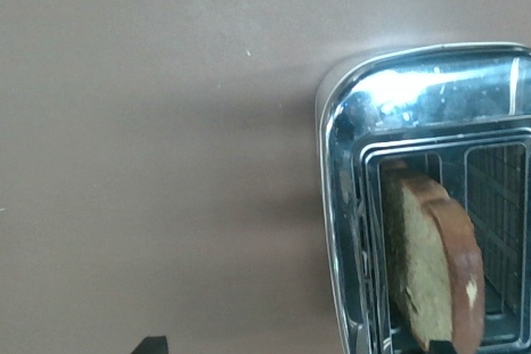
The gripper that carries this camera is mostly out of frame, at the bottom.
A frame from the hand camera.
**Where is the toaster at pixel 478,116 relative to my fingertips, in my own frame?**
The toaster at pixel 478,116 is 3.7 inches to the right, 3.6 inches up and 3.9 inches forward.

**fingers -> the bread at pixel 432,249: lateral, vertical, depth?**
That's 2.6 inches to the right, 0.7 inches up and 3.0 inches forward.

